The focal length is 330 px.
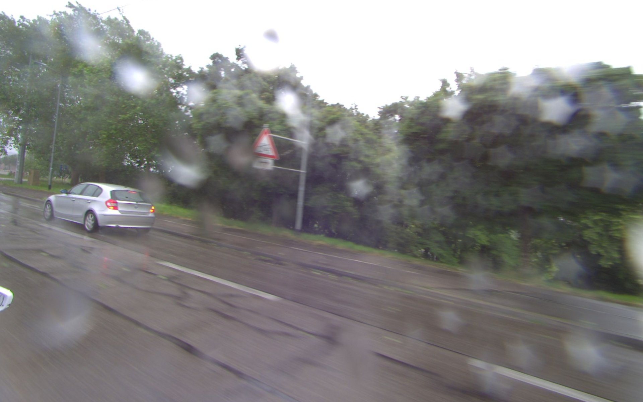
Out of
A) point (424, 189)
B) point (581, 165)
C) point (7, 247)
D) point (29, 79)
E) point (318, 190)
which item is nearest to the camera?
point (7, 247)

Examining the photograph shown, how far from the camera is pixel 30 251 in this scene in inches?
254

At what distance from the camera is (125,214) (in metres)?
9.16

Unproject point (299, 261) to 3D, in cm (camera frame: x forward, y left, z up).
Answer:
(902, 65, -135)

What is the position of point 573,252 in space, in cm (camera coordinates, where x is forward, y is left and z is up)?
(2399, -1822, -295)

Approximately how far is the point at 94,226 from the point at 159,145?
568 inches

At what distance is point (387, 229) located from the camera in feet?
55.9

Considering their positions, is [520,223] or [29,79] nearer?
[520,223]

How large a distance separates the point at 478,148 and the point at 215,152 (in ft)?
39.0

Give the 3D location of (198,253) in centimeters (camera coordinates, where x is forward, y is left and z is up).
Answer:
(863, 326, -108)

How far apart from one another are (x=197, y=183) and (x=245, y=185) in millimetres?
11443

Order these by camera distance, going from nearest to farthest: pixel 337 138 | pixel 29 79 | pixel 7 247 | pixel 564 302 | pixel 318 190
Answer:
pixel 7 247 < pixel 564 302 < pixel 337 138 < pixel 318 190 < pixel 29 79

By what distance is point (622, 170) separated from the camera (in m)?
7.61

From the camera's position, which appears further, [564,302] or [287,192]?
[287,192]

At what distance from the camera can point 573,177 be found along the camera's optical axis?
807 centimetres

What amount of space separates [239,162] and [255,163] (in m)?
3.38

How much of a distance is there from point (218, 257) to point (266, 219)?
1357 cm

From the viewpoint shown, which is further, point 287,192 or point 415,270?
point 287,192

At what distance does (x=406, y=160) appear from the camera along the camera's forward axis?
11.1 metres

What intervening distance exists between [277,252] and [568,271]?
2419cm

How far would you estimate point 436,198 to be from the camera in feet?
36.5

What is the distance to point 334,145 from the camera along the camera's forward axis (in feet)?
44.6

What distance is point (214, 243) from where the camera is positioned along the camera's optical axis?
415 inches
